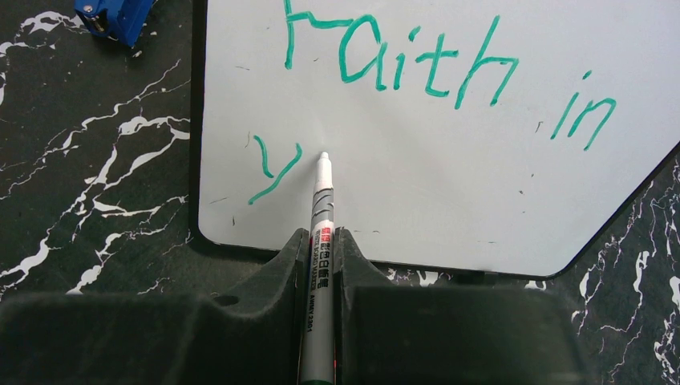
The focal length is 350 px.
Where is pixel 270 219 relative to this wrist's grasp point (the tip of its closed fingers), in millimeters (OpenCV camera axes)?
(-37, -3, 75)

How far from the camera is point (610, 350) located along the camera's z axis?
1.071 ft

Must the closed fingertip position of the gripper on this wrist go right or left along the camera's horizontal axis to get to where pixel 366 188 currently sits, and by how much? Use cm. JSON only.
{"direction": "right", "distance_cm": 2.4}

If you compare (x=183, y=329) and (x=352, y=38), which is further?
(x=352, y=38)

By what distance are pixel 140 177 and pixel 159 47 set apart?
114mm

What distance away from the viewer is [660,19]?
170 mm

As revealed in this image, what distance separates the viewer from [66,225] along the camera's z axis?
23.1 centimetres

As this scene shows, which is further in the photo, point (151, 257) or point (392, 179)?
point (151, 257)

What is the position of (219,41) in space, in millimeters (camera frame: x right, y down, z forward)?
(-55, -70, 157)

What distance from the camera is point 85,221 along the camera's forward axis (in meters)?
0.234

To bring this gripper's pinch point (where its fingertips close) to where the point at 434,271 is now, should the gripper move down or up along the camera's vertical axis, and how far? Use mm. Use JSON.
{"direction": "down", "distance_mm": 43}

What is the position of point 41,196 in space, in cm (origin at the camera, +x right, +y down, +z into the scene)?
(-20.2, 0.0, 23.1)

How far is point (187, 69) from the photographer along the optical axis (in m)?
0.286

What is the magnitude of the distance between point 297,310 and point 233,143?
11.9cm

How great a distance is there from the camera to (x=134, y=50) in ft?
0.911

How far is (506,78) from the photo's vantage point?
0.182 m

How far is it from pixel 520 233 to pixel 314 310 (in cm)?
20.3

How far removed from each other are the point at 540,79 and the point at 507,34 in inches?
1.35

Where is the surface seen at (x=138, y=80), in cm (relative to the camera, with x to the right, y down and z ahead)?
(-15.9, -9.1, 27.2)

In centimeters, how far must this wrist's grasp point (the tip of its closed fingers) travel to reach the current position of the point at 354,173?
7.0

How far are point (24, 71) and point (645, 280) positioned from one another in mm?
592

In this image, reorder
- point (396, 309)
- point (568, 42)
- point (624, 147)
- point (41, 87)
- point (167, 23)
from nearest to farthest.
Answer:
1. point (396, 309)
2. point (568, 42)
3. point (624, 147)
4. point (41, 87)
5. point (167, 23)

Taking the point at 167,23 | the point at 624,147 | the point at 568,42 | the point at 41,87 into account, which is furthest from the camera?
the point at 167,23

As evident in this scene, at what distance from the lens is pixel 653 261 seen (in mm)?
374

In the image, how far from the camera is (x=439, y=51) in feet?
0.557

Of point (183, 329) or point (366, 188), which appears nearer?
point (183, 329)

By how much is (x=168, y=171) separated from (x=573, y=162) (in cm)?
28.0
